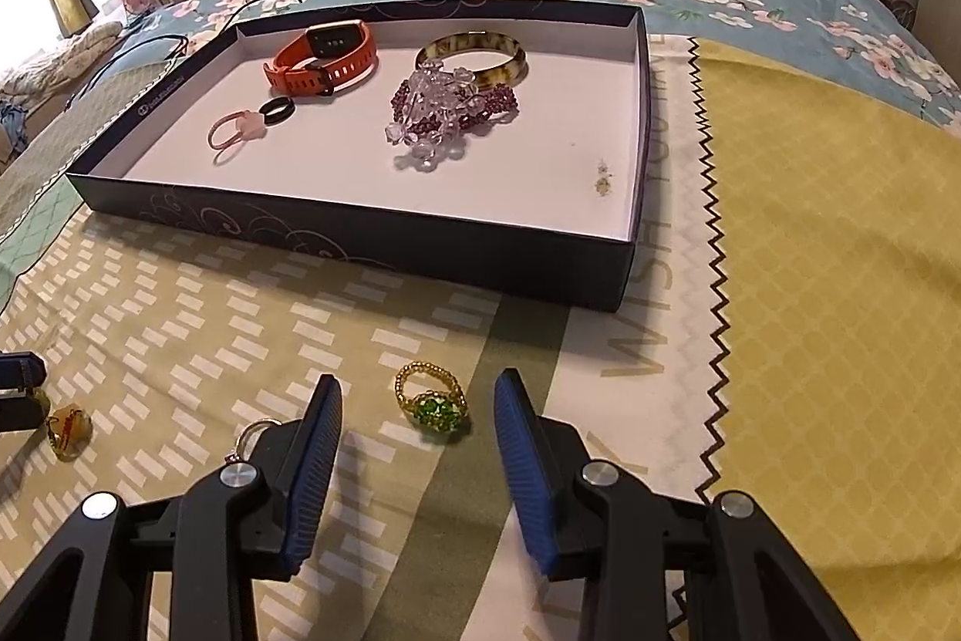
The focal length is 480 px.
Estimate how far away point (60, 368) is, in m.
0.17
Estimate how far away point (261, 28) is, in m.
0.32
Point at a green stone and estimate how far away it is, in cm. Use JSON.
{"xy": [435, 404], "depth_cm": 12.4}
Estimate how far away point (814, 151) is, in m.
0.16
